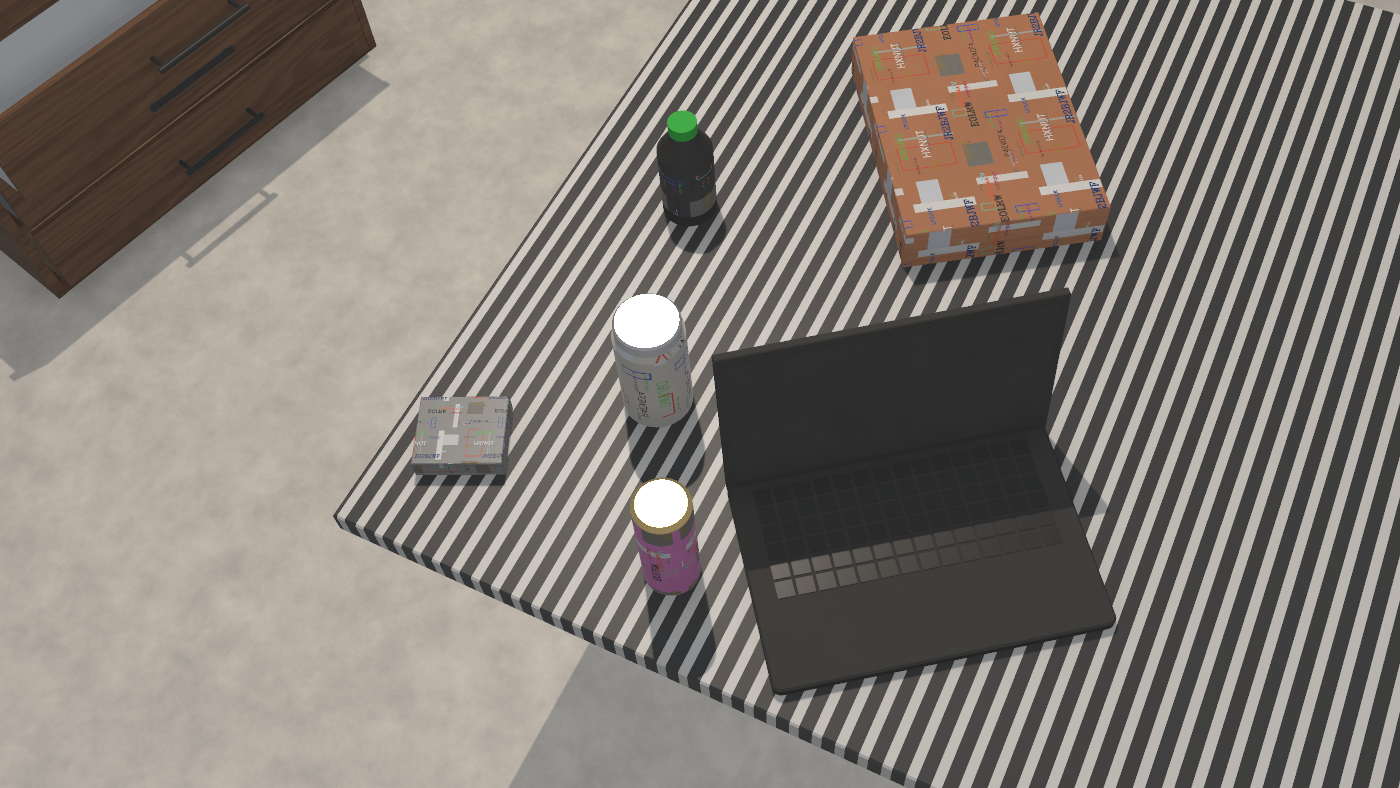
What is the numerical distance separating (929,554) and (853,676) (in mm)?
135

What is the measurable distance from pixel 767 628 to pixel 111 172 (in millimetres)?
1486

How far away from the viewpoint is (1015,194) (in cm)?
142.6

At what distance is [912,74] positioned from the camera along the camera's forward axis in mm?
1521

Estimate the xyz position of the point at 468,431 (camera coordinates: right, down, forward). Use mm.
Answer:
(-223, 36, 1350)

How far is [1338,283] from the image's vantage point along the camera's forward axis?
1.413 metres

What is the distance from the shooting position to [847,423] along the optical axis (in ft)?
4.160

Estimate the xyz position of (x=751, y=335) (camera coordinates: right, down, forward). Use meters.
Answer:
(0.052, -0.059, 1.419)

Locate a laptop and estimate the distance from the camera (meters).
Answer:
(905, 493), 1.300 meters

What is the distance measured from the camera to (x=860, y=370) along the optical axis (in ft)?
3.976

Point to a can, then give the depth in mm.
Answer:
(666, 535), 1165 mm

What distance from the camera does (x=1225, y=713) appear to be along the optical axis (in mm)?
1188

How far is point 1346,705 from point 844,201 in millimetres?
689

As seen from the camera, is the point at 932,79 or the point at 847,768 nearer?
the point at 932,79

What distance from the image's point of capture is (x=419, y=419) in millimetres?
1360

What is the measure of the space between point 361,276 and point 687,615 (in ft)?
3.906

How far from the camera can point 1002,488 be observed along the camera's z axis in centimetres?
129.9

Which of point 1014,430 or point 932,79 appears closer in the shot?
point 1014,430
